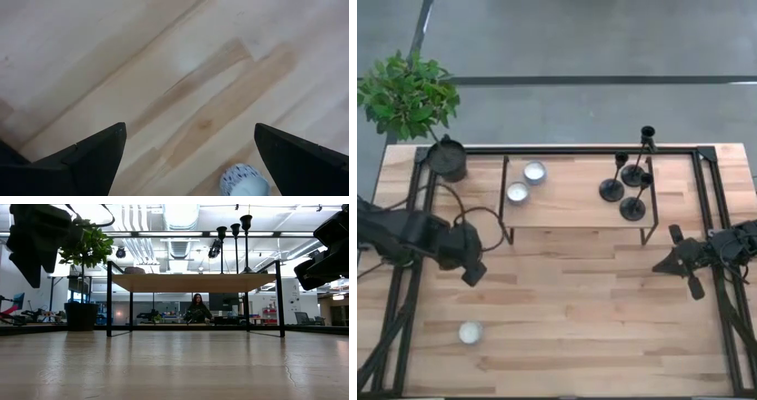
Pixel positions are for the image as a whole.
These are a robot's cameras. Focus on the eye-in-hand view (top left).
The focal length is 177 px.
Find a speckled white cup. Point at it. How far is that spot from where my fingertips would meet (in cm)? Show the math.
Where the fingertips would meet: at (192, 130), depth ≈ 11.0 cm
Speckled white cup: at (243, 182), depth ≈ 22.0 cm
Forward = object depth - fingertip depth = 22.0 - 11.0 = 11.0 cm
Right of the fingertips ≈ 7.5 cm
Down from the fingertips ≈ 8.5 cm
Total distance = √(forward² + right² + down²) = √(11.0² + 7.5² + 8.5²) = 15.8 cm
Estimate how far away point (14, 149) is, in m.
0.189
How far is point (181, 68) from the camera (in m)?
0.208
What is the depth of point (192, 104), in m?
0.220
